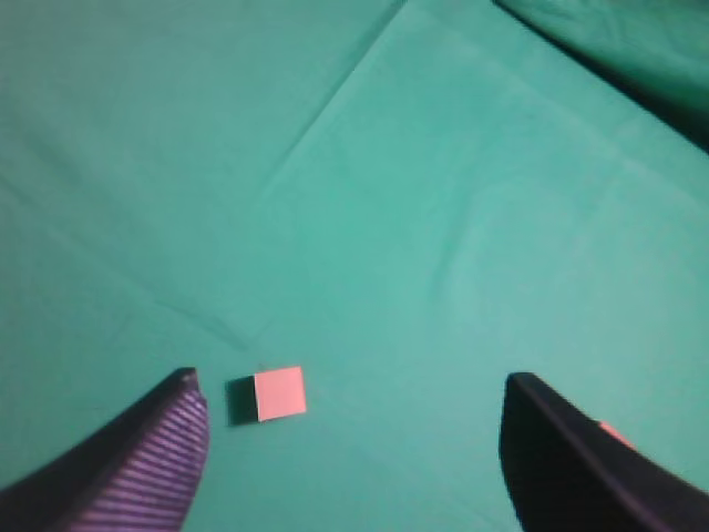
The spot at pixel (197,64) vs the spot at pixel (325,474): is the first one nearer the camera? Return a boolean. false
Depth comparison between the spot at pixel (204,261) and the spot at pixel (633,70): which is farther? the spot at pixel (633,70)
Depth check: is the spot at pixel (586,22) in front of the spot at pixel (415,417) from the camera's point of view? Return a boolean. false
Depth reading at the spot at pixel (21,115)? A rough figure will do. 16 inches
Estimate how far the spot at pixel (415,417) lies from the spot at pixel (204,261) in the physical scene. A rough figure will do. 7 inches
How far is the spot at pixel (325,474) to the spot at pixel (586,22)? A rough figure will do. 16 inches
how far the spot at pixel (633,70) from the spot at pixel (21,115)
A rough figure will do. 19 inches
